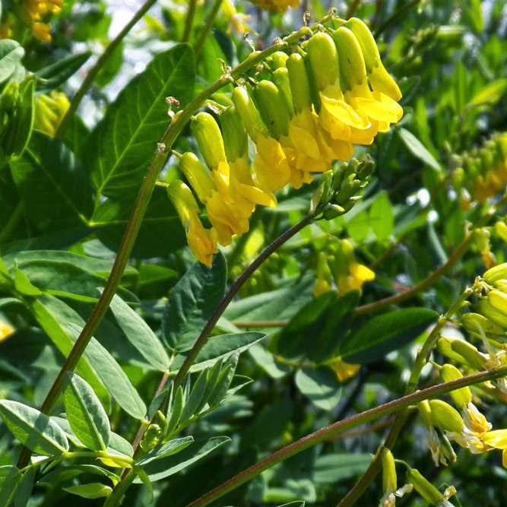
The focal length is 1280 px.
Which one's nearer, the green leaf near 137,122 or the thin stalk near 286,455?

The thin stalk.

How far is the green leaf near 137,122 to the thin stalk near 286,455?

7.0 cm.

